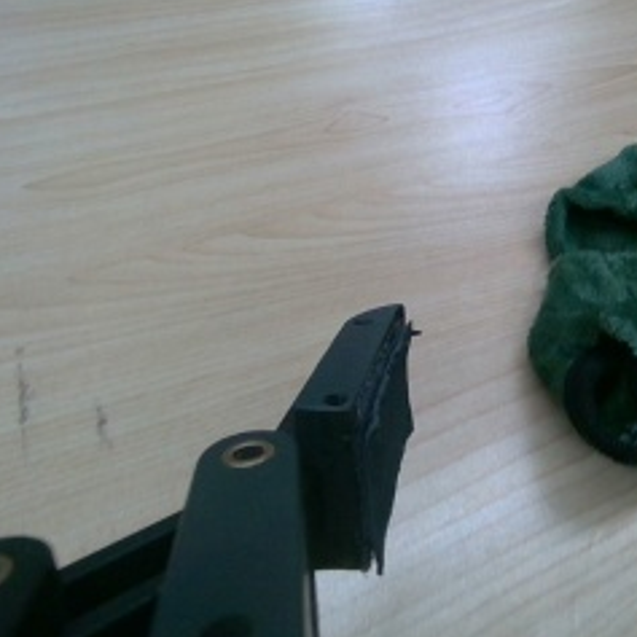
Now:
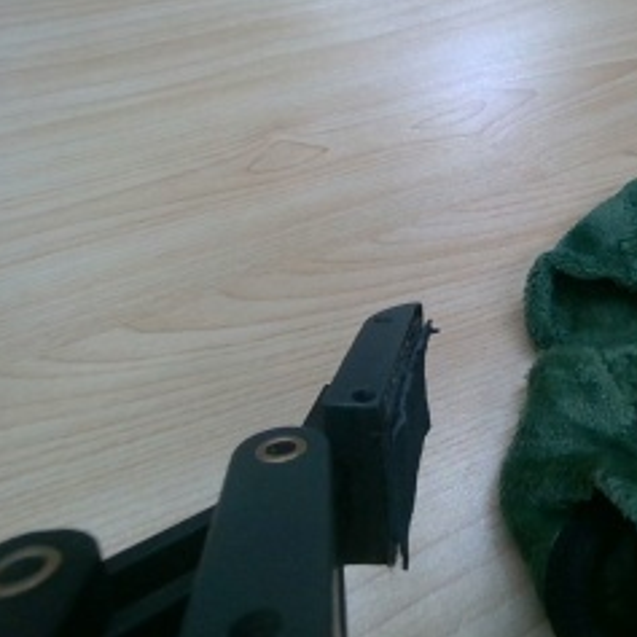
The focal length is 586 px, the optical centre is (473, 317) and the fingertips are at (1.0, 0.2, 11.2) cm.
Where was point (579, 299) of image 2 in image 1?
[587, 220]
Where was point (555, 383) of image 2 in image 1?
[569, 274]
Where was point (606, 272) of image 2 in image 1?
[607, 202]
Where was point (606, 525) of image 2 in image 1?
[606, 354]
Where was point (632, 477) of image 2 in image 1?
[626, 314]
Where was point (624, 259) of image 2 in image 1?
[621, 194]
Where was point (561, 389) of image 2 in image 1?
[573, 278]
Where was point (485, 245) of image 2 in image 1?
[513, 193]
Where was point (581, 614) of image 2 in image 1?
[589, 408]
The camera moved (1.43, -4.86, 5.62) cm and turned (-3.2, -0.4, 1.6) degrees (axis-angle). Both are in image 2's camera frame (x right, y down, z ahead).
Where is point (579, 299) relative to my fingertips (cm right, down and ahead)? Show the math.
Match in image 1: (587, 220)
Lens distortion: small
With the camera's turn undone = (587, 220) rotated by (3.2, 0.4, -1.6) degrees = (589, 183)
Parallax in y = 183 - 299 = -116 px
Pixels from centre = 183 - 317 = -134 px
Depth = (focal length · move down - pixels from centre · move ahead) / parallax = (586 · (-4.86) - (-134) · 5.62) / (-116) = (-2847.96 - (-753.08)) / (-116) = -2094.88 / (-116) = 18.1 cm
Right of the camera = (x - centre x) · depth / focal length = (579 - 473) · 18.1 / 586 = 3.3 cm
Down from the camera = (y - centre y) · depth / focal length = (299 - 317) · 18.1 / 586 = -0.6 cm
From the fingertips = (right, down, depth) - fingertips = (3.3, -0.6, 18.1) - (1.0, 0.2, 11.2) = (2.3, -0.8, 6.9) cm
Would the fingertips close on that exact spot? no
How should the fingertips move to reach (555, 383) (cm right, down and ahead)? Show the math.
Match in image 1: (569, 274)
Lens distortion: small
With the camera's turn undone = (569, 274) rotated by (3.2, 0.4, -1.6) degrees = (572, 238)
Parallax in y = 238 - 383 = -145 px
Pixels from centre = 238 - 317 = -79 px
Depth = (focal length · move down - pixels from centre · move ahead) / parallax = (586 · (-4.86) - (-79) · 5.62) / (-145) = (-2847.96 - (-443.98)) / (-145) = -2403.98 / (-145) = 16.6 cm
Right of the camera = (x - centre x) · depth / focal length = (555 - 473) · 16.6 / 586 = 2.3 cm
Down from the camera = (y - centre y) · depth / focal length = (383 - 317) · 16.6 / 586 = 1.9 cm
From the fingertips = (right, down, depth) - fingertips = (2.3, 1.9, 16.6) - (1.0, 0.2, 11.2) = (1.3, 1.7, 5.4) cm
Would the fingertips close on that exact spot? no
